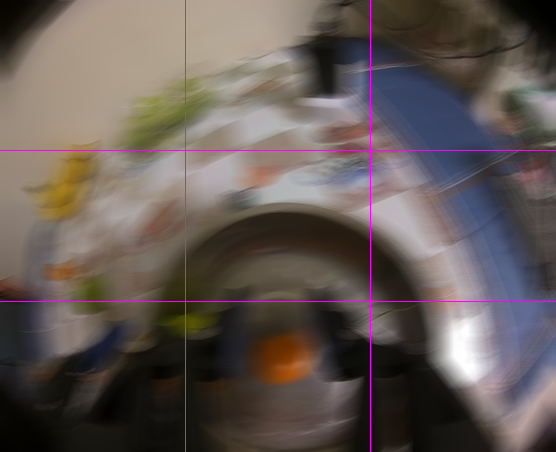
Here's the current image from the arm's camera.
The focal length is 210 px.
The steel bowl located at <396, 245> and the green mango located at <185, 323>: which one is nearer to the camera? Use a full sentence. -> The steel bowl located at <396, 245> and the green mango located at <185, 323> differ in depth, and the closer of them is the steel bowl.
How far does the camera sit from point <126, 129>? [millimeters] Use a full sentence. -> From the viewpoint of this photo, point <126, 129> is 266 millimeters away.
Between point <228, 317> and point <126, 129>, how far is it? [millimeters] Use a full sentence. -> The direct distance between point <126, 129> and point <228, 317> works out to 374 millimeters.
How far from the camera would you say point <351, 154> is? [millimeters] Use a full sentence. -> In camera coordinates, point <351, 154> has a depth of 188 millimeters.
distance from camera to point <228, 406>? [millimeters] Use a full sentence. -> Point <228, 406> sits 142 millimeters from the camera.
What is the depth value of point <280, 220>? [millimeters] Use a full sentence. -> The distance between the lens and point <280, 220> is 158 millimeters.
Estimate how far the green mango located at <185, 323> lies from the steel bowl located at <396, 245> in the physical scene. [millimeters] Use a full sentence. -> Taking depth into account, the steel bowl located at <396, 245> and the green mango located at <185, 323> are 162 millimeters apart.
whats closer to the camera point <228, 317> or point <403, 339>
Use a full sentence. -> Of point <228, 317> and point <403, 339>, nearest the camera position is point <228, 317>.
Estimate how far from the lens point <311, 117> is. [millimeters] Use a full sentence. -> Judging by eye, point <311, 117> is 208 millimeters from the camera.
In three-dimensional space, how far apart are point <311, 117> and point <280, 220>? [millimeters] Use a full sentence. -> A straight line from point <311, 117> to point <280, 220> would be 137 millimeters long.
